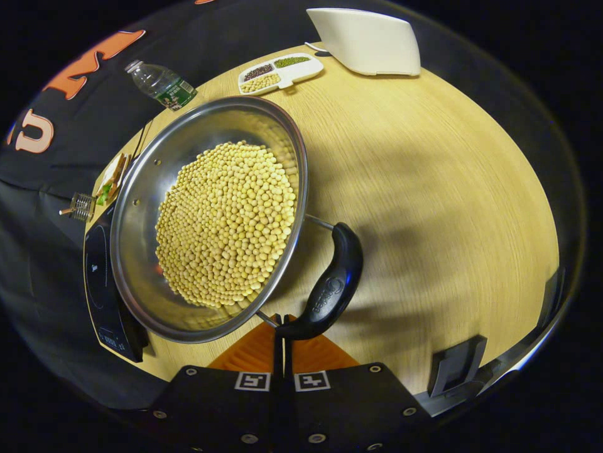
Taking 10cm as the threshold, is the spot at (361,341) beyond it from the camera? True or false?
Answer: True
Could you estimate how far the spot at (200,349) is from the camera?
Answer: 18.3cm
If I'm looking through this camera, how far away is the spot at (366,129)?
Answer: 19.3cm
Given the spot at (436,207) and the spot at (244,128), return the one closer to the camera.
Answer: The spot at (436,207)
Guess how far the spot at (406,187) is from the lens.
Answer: 16.6cm
